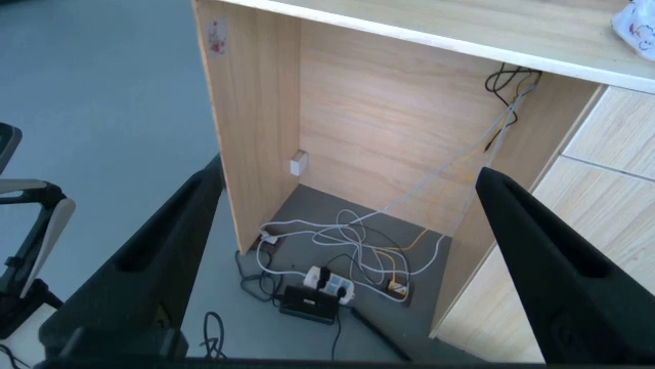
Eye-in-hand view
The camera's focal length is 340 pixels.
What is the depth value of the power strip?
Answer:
125 cm
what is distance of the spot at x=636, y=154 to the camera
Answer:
55 cm
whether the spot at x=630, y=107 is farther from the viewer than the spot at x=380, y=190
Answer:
nope
